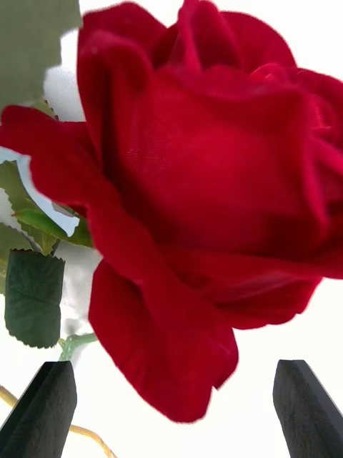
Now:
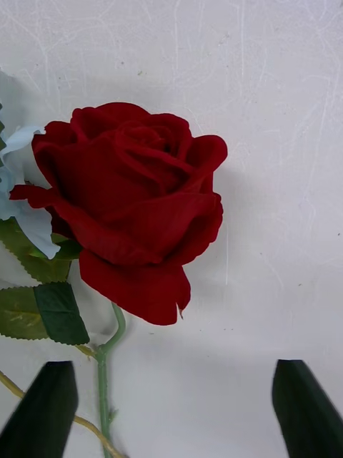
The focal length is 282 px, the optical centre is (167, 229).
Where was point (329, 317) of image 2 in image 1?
out of view
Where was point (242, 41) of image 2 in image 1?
out of view
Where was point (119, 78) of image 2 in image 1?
out of view
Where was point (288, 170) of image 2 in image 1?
out of view
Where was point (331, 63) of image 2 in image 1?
out of view
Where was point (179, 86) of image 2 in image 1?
out of view
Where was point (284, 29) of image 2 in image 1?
out of view
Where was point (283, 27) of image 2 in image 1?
out of view
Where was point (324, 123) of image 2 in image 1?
out of view
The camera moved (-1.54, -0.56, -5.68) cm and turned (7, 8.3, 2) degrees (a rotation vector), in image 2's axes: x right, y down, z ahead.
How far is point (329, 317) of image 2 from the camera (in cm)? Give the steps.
Match in image 1: out of view, so can't triangulate
Estimated depth ≈ 17.5 cm
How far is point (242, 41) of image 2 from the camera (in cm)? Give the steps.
Match in image 1: out of view, so can't triangulate
Estimated depth ≈ 13.7 cm
